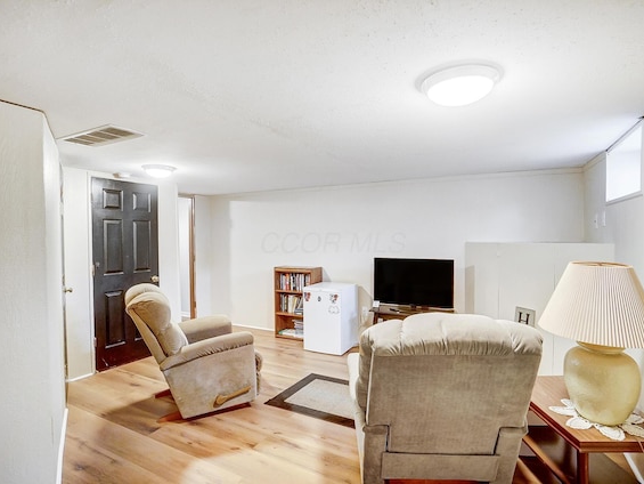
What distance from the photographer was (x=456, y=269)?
13.1 ft

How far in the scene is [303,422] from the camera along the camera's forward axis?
2.61 meters

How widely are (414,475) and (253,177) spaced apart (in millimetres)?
3319

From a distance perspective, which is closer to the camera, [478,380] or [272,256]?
[478,380]

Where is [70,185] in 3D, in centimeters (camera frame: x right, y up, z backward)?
(-251, 57, -341)

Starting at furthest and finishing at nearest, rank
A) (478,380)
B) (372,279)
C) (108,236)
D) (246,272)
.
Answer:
(246,272) > (372,279) > (108,236) > (478,380)

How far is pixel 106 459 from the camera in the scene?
2208 mm

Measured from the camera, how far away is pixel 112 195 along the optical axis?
12.3 ft

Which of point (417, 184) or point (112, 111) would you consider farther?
point (417, 184)

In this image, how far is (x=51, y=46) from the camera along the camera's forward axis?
125 cm

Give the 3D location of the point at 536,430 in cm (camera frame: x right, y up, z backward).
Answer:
(142, -125, -215)

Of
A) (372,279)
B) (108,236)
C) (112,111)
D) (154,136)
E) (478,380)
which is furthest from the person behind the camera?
(372,279)

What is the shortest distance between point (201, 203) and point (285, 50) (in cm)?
479

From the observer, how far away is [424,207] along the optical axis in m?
4.19

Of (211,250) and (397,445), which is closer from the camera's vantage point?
(397,445)

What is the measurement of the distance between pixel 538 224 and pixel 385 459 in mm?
3160

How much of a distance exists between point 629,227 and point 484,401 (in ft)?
5.42

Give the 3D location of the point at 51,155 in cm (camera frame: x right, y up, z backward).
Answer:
(-175, 56, -222)

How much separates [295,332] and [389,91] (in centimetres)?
382

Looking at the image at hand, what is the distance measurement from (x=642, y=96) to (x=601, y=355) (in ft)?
4.37

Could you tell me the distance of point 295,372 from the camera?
11.9ft

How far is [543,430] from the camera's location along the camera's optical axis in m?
2.15

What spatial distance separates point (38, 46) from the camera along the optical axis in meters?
1.25
